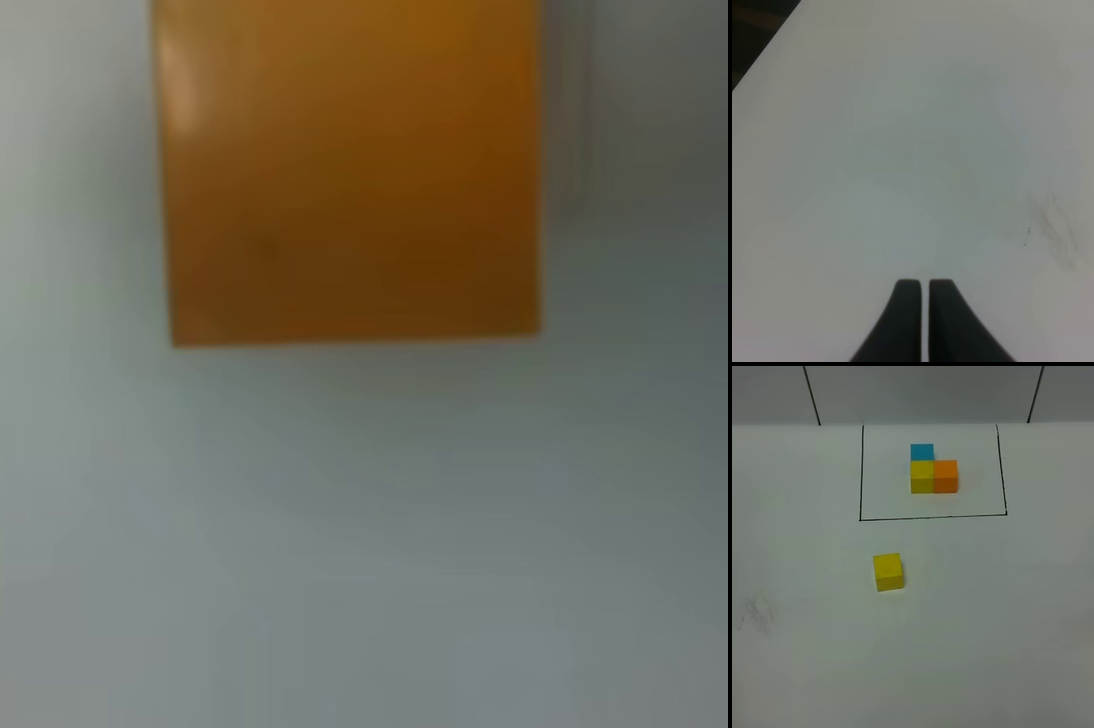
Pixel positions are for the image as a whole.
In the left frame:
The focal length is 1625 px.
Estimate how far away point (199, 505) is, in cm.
21.9
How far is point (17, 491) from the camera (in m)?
0.22
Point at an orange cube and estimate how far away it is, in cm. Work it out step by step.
Location: (350, 150)
Edges: (160, 160), (544, 142)
Apparent size = sqrt((544 - 160)^2 + (160 - 142)^2) = 384 px
Physical size: about 4.0 cm
Depth = focal length * physical size / apparent size = 1625 * 4.0 / 384 = 16.9 cm
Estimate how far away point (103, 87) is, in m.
0.21
